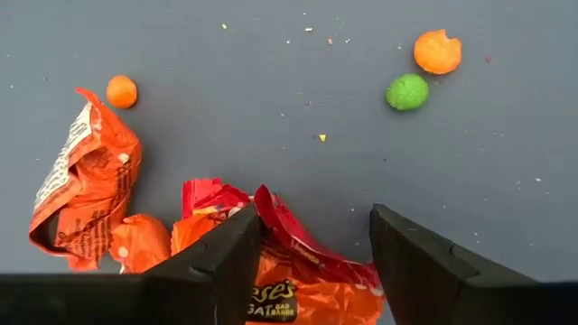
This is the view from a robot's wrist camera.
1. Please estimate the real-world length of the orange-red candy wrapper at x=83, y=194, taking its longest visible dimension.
Roughly 6.2 centimetres
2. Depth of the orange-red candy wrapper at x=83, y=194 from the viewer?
Roughly 11.2 centimetres
